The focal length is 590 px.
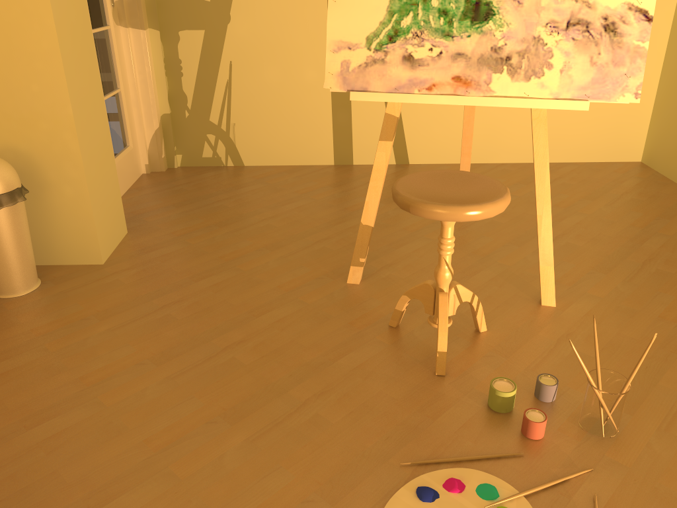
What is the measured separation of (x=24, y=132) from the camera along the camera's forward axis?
2262 millimetres

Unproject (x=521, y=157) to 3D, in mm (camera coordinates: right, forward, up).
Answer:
(1181, 3788, 621)

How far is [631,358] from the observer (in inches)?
74.2

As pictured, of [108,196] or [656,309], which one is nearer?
[656,309]

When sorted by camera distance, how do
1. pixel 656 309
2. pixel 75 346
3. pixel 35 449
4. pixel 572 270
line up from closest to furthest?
pixel 35 449
pixel 75 346
pixel 656 309
pixel 572 270

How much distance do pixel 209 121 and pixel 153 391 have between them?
228 centimetres

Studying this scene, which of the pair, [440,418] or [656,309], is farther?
[656,309]

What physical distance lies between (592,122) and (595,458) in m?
2.75

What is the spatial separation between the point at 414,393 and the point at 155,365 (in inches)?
32.3

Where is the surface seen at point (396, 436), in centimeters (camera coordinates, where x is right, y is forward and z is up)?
(16, 157, -49)

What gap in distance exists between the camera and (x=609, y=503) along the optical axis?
1374 millimetres

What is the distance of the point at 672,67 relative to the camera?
11.3ft

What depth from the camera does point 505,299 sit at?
2.23 m

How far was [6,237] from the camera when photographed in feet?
7.09

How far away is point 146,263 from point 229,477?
131cm

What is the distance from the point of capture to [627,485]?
142 cm

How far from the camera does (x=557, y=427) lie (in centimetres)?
160

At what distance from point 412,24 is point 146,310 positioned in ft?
4.56

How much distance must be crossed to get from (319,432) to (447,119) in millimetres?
2574

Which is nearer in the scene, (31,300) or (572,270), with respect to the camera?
(31,300)

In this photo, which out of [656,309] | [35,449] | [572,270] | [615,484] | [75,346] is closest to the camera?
[615,484]

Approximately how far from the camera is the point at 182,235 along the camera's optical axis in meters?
2.78

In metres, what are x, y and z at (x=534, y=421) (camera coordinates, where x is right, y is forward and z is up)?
(0.52, 1.55, -0.44)
